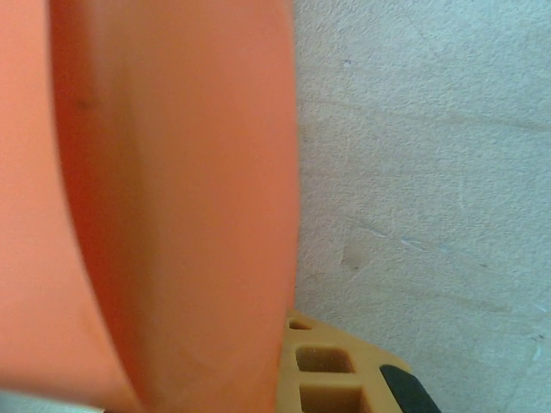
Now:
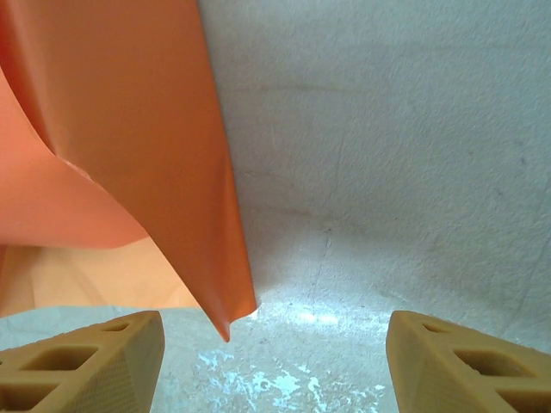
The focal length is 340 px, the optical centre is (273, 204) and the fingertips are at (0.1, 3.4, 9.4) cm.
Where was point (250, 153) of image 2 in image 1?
[415, 212]
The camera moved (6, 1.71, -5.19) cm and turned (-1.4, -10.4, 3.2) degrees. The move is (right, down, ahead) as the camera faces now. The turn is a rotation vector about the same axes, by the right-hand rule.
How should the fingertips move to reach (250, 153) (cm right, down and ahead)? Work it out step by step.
In image 1: (415, 212)
Lens distortion: small
Corrected for the turn = (415, 212) rotated by (1.4, 10.4, -3.2) degrees = (494, 193)
Parallax in x = 494 − 250 = 244 px
Pixels from centre = 494 − 273 = 221 px
Depth = (focal length × move right − pixels from centre × move ahead) ÷ parallax = (340 × 6 − 221 × (-5.19)) ÷ 244 = (2040 − (-1146.99)) ÷ 244 = 3186.99 ÷ 244 = 13.1 cm
Right of the camera = (x − centre x) × depth ÷ focal length = (250 − 273) × 13.1 ÷ 340 = -0.9 cm
Down from the camera = (y − centre y) × depth ÷ focal length = (153 − 204) × 13.1 ÷ 340 = -2.0 cm
From the fingertips = (right, down, depth) − fingertips = (-0.9, -2.0, 13.1) − (0.1, 3.4, 9.4) = (-1.0, -5.4, 3.7) cm
Would closing now pinch that exact spot? no
